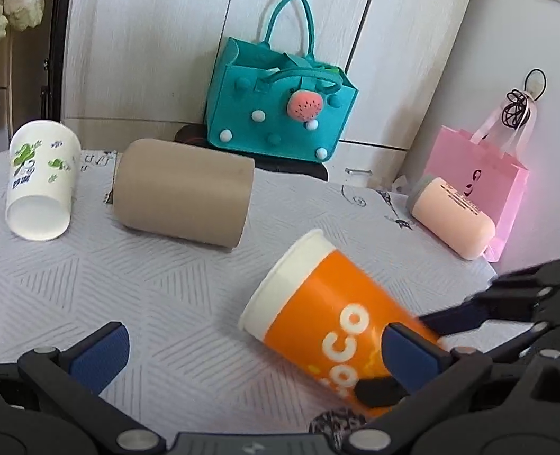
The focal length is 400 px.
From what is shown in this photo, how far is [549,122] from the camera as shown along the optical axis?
761 millimetres

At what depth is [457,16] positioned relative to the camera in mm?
965

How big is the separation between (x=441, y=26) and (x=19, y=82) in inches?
46.86

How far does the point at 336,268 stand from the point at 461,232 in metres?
0.28

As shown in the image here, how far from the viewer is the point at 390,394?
0.18 metres

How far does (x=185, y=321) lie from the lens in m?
0.26

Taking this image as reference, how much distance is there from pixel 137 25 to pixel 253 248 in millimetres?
663

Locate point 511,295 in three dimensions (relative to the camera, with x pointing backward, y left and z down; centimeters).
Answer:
(-20.1, -13.7, 3.9)

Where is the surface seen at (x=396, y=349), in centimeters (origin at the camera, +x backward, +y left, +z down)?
(-12.8, -4.1, 4.2)

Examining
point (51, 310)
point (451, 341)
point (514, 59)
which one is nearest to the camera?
point (51, 310)

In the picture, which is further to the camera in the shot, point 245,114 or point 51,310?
point 245,114

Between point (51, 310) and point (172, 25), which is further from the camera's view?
point (172, 25)

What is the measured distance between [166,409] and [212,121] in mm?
647

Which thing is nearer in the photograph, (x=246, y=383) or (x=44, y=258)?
(x=246, y=383)

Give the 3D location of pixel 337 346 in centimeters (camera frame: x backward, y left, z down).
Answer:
(-20.3, -3.1, 6.3)

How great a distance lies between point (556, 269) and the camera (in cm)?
19.2

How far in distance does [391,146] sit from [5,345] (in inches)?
46.57

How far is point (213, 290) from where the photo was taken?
0.29 m

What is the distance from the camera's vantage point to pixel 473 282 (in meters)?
0.41

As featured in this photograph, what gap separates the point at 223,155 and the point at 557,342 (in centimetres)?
25.7

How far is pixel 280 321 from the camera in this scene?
0.21 m

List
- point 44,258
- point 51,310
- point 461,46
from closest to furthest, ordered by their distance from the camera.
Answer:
point 51,310
point 44,258
point 461,46

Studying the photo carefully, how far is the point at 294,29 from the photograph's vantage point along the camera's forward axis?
0.85m
